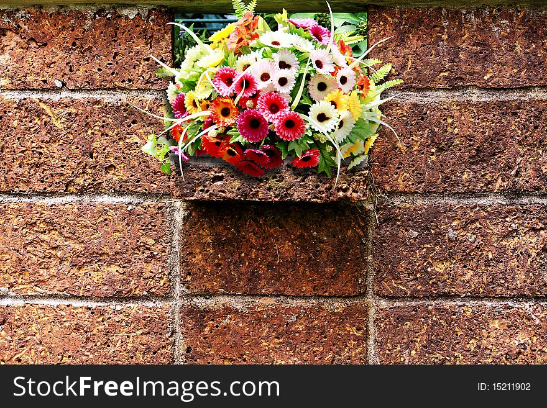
Taking the white daisy near (276, 39) and the reddish brown brick near (268, 184) at their real sizes, the bigger is the reddish brown brick.
From the viewpoint of this photo, the reddish brown brick near (268, 184) is 4.5 feet away.
